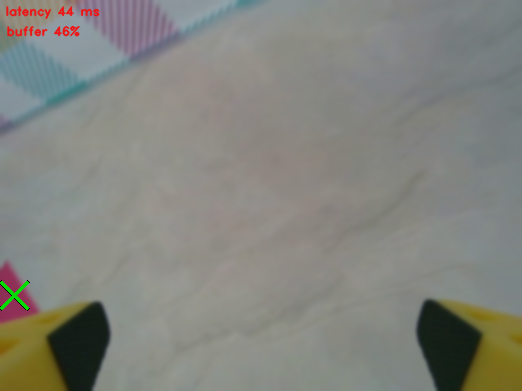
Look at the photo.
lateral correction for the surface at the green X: Left
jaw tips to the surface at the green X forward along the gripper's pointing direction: 224 mm
